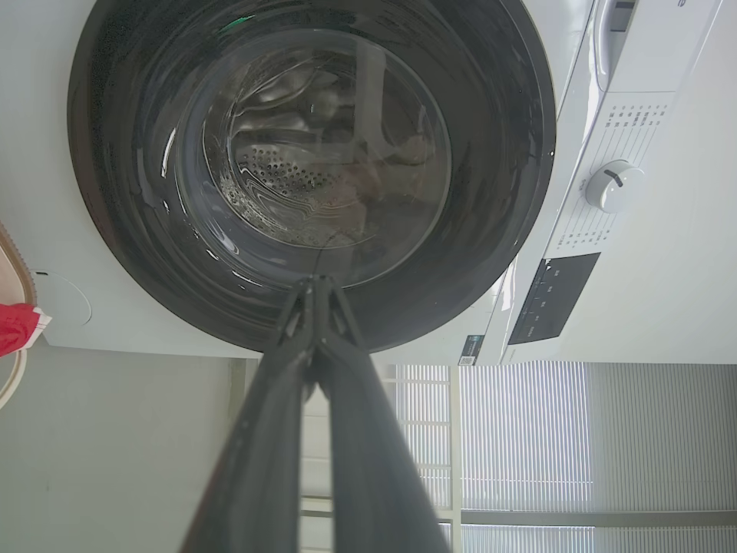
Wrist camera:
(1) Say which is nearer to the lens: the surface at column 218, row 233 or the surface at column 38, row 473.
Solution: the surface at column 218, row 233
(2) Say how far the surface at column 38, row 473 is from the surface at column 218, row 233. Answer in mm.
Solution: 570 millimeters
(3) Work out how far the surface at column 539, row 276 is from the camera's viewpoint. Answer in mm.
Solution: 531 millimeters
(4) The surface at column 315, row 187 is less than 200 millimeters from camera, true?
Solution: nope
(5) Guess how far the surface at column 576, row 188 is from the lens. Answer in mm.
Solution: 458 millimeters
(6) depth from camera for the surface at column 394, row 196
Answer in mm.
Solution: 475 millimeters
